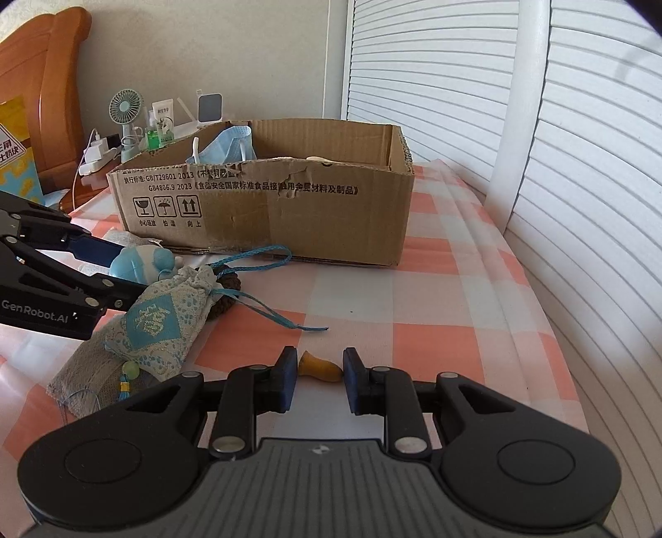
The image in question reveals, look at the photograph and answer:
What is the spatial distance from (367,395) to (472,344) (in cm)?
11.9

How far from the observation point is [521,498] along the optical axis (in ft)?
0.117

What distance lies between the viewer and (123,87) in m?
0.693

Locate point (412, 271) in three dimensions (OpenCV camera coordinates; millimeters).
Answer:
(71, -9, 232)

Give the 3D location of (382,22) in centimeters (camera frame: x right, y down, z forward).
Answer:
(15.5, -65.6, 55.7)

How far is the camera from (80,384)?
4.89 inches

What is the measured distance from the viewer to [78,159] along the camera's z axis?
0.626m

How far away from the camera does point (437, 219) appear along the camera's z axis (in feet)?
1.001

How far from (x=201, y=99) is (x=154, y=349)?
2.467ft

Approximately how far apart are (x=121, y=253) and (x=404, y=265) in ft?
0.680

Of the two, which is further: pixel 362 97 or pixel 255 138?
pixel 362 97

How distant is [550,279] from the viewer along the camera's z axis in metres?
0.282

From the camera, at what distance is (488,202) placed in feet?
1.187

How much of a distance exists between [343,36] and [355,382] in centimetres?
107.4

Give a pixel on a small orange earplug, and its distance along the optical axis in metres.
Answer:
(320, 364), 0.158 metres

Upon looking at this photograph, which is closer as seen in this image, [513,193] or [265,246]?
[265,246]

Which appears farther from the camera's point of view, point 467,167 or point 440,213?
point 467,167

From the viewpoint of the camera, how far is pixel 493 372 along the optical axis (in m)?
0.157
